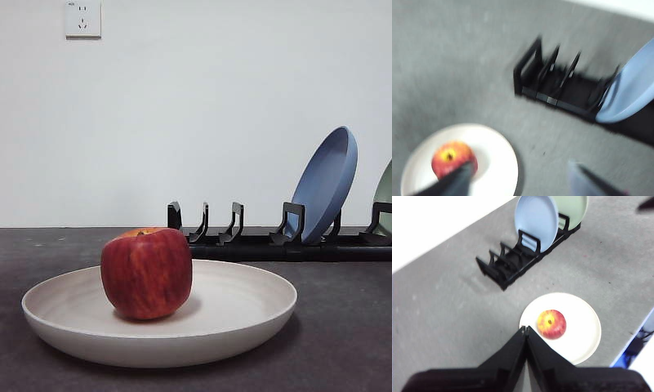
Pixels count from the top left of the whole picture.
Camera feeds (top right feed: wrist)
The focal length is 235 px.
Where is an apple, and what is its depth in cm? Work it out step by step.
Pixel: (454, 159)
Edge pixels: (431, 162), (474, 155)
Size in the image = sqrt((474 - 431)^2 + (162 - 155)^2) = 44 px
True size: about 7.0 cm
Distance from the camera = focal length * true size / size in the image = 235 * 7.0 / 44 = 37.4 cm
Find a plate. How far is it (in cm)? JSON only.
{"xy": [497, 179], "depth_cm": 42.8}
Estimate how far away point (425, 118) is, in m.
0.507
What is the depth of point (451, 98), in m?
0.539
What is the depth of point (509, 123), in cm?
50.0
